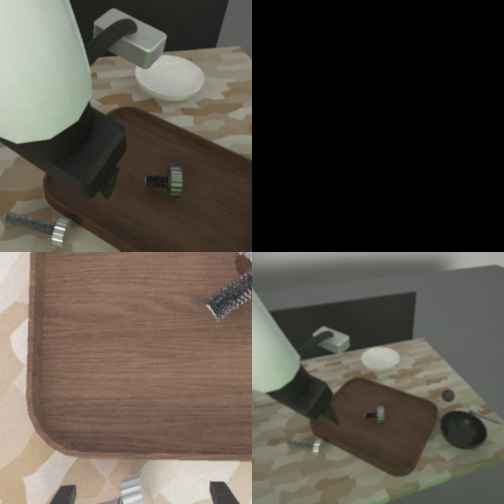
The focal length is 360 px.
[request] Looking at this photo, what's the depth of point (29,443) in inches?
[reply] 11.7
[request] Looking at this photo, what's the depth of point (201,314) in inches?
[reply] 10.9
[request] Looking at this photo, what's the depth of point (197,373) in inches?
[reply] 10.8
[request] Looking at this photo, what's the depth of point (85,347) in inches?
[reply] 11.5
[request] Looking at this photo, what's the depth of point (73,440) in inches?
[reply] 11.4
